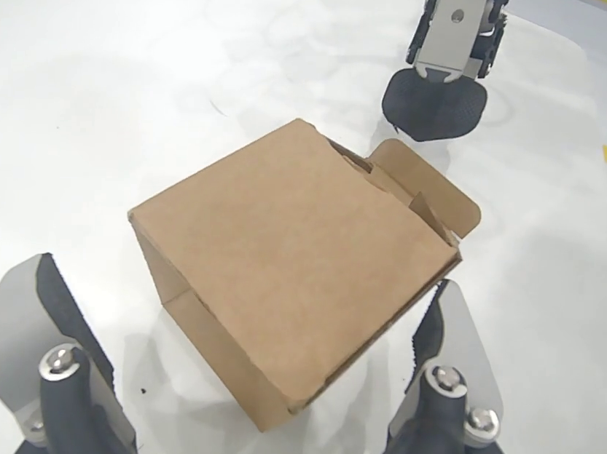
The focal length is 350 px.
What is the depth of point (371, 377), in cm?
17.5
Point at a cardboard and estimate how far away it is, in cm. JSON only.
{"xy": [289, 252], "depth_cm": 10.6}
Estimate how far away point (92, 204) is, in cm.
21.1
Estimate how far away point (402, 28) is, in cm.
34.6
